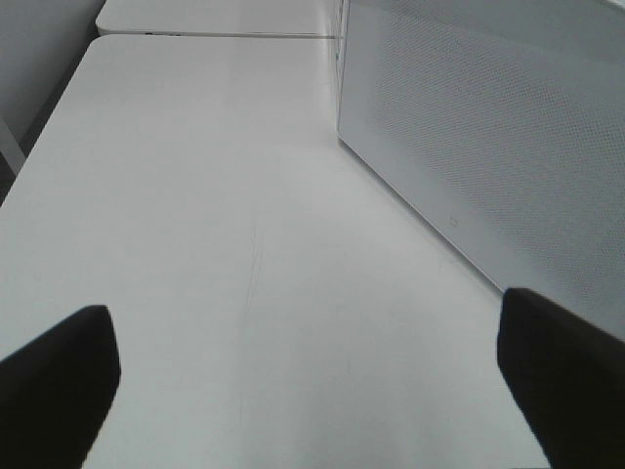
Operator: I need to know which is nearer the camera, the point at (499, 156) or the bare white tabletop at (195, 195).
Options: the bare white tabletop at (195, 195) | the point at (499, 156)
Robot: the point at (499, 156)
Operator: Work out how far the point at (368, 93) is from the camera's viewpoint.
Options: 465 millimeters | 993 millimeters
Robot: 465 millimeters
Operator: Compared to the point at (324, 277), how much farther from the lens is the point at (270, 155)?
Options: 62 millimeters | 105 millimeters | 178 millimeters | 36 millimeters
Robot: 105 millimeters
Operator: How far is it from the point at (499, 156) over to the bare white tabletop at (195, 195)?
Options: 295 millimeters | 176 millimeters
Robot: 295 millimeters
Operator: What is the depth value of the point at (473, 332)?
Options: 701 millimeters | 401 millimeters | 230 millimeters | 132 millimeters
Robot: 401 millimeters
Operator: Looking at this photo, what's the depth of the point at (86, 305)?
Options: 413 millimeters | 269 millimeters | 633 millimeters | 971 millimeters
Robot: 413 millimeters
